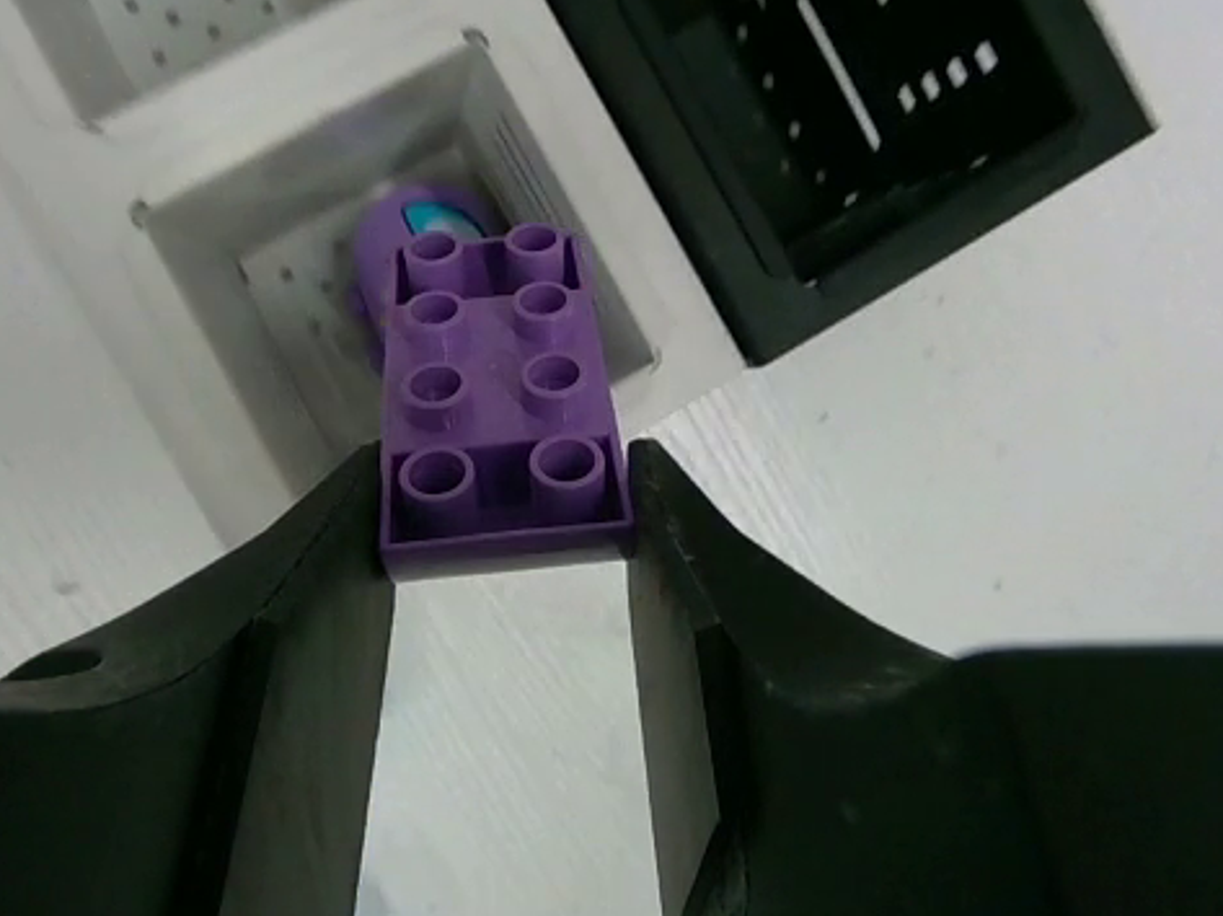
In image pixels, stepping by dx = x of the purple lego brick at (502, 461) minus x of the white strip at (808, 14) moves you which way, left or right?
A) right B) left

B

Which of the white strip or the purple lego brick at (502, 461) could be slid left, as the camera sees it, without getting any closer to the other?
A) the white strip B) the purple lego brick

B

If an editor dragged the two together until they overlapped, respecting occlusion by depth, which of the white strip or the purple lego brick at (502, 461) would stay fully visible?
A) the purple lego brick B) the white strip

A

